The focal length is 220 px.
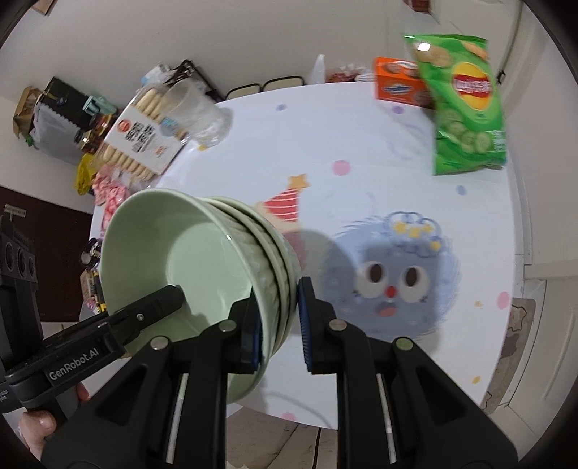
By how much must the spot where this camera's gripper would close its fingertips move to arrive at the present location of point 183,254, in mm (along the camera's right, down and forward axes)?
(-67, -18, 12)

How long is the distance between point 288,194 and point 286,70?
2.937 ft

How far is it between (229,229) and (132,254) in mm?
84

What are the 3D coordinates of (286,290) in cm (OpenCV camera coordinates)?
(0.3, 3.2, 10.7)

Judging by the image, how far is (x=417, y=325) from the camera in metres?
0.211

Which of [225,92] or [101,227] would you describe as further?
[225,92]

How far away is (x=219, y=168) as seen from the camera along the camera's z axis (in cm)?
35.5

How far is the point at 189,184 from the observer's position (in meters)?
0.373

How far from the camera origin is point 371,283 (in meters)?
0.242

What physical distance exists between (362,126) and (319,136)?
6.7 cm

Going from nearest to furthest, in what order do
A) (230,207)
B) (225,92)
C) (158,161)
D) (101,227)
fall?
(230,207) → (158,161) → (101,227) → (225,92)

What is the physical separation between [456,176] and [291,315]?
279 mm

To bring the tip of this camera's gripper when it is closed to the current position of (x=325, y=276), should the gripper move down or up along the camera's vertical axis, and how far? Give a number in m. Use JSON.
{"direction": "down", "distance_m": 0.024}

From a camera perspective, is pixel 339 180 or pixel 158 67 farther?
pixel 158 67

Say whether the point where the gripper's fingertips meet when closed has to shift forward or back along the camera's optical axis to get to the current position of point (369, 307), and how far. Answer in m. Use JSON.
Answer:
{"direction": "forward", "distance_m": 0.108}

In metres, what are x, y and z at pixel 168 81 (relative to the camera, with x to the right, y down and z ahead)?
(-0.502, -0.657, 0.753)

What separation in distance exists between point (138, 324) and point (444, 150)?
34.2 centimetres

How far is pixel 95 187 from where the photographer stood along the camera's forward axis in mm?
471

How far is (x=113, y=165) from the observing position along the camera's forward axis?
1.133ft

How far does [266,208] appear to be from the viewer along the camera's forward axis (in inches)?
12.14

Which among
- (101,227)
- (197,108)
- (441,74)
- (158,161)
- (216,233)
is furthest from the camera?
(101,227)

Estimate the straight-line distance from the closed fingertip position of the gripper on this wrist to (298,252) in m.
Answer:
0.153

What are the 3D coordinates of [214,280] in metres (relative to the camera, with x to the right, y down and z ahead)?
(-0.042, 0.034, 0.136)

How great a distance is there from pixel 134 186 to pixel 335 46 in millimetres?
903

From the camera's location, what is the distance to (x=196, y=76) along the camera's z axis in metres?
0.832

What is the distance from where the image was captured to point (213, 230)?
5.25 inches

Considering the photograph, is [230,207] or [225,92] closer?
[230,207]
